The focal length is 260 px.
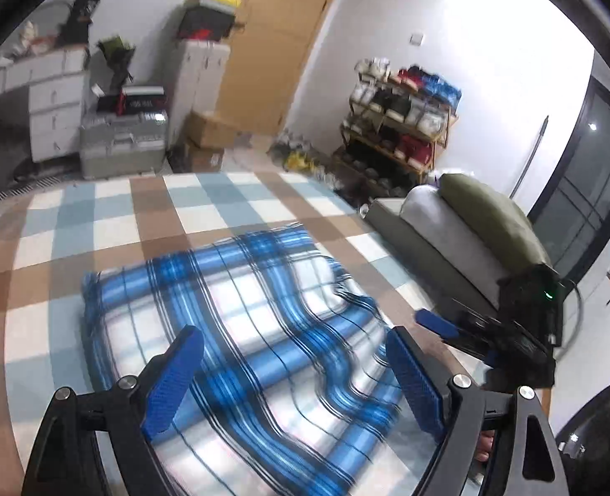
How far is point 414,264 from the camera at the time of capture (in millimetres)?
481

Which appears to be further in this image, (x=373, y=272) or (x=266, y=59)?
(x=266, y=59)

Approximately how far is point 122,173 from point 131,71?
83.6 centimetres

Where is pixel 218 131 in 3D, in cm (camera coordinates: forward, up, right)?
(124.4, 63.7, -46.4)

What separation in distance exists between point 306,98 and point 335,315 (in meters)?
2.246

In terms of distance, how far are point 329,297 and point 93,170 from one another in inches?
54.84

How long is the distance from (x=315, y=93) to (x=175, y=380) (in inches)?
91.88

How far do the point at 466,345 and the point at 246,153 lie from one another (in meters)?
1.959

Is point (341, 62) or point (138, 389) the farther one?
point (341, 62)

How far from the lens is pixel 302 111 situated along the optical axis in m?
2.105

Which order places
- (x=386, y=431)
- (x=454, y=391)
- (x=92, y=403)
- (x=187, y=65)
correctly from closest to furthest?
1. (x=92, y=403)
2. (x=454, y=391)
3. (x=386, y=431)
4. (x=187, y=65)

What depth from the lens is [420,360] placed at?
82 mm

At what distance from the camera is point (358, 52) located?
1523 millimetres

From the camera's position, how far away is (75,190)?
0.301m

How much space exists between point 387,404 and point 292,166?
5.677ft

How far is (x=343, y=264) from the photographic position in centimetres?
40.4

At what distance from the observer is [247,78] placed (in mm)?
1791

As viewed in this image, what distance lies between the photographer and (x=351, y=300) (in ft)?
0.992

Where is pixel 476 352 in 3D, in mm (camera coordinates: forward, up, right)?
(218, -110, 189)

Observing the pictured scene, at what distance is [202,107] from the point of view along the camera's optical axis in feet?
4.381

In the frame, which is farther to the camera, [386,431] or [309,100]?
[309,100]

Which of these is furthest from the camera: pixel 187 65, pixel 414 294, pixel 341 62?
pixel 341 62

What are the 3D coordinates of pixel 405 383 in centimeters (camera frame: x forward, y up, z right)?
(8.7, -5.3, 4.1)
